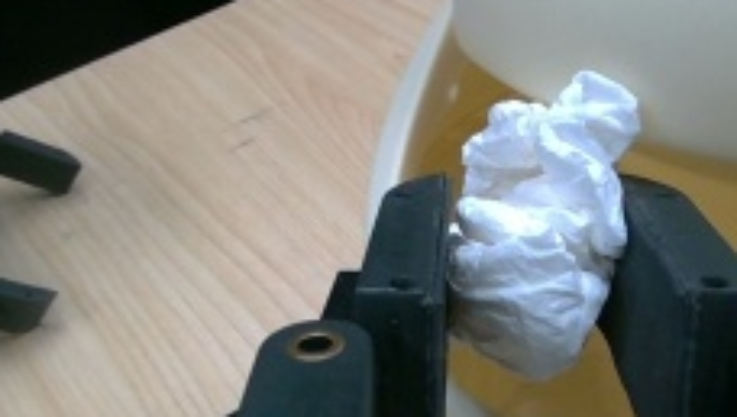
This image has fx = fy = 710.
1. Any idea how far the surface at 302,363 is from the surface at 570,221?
~1.5 inches.
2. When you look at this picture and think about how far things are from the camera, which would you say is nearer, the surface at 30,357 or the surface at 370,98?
The surface at 30,357.
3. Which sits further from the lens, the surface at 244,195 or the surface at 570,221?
The surface at 244,195.
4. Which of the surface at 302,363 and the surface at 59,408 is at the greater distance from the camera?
The surface at 59,408.
